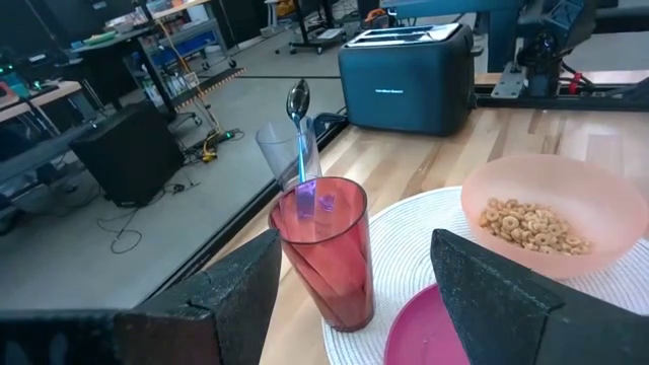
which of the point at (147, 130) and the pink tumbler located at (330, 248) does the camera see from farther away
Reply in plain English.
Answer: Comparing how far the point at (147, 130) and the pink tumbler located at (330, 248) are from the camera, the farther is the point at (147, 130).
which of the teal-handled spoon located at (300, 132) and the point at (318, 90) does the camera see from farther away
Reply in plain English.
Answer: Comparing how far the teal-handled spoon located at (300, 132) and the point at (318, 90) are from the camera, the farther is the point at (318, 90).
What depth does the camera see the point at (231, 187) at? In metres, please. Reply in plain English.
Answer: Relative to the camera, the point at (231, 187) sits at a depth of 2.350 m.
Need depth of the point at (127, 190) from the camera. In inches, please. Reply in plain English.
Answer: Along the camera's viewing axis, the point at (127, 190) is 91.3 in out.
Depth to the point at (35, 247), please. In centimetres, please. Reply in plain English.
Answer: Measured from the camera, the point at (35, 247) is 227.1 cm away.
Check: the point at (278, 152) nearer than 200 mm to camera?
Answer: No
